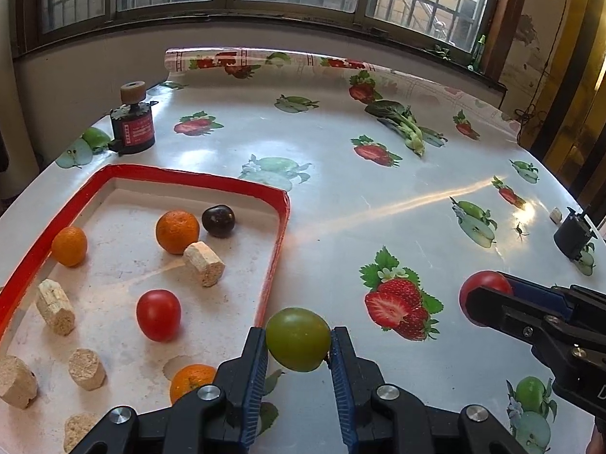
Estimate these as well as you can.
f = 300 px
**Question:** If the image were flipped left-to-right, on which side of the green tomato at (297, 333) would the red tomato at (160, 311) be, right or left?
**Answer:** right

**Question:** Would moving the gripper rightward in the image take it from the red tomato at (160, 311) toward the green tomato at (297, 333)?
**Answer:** yes

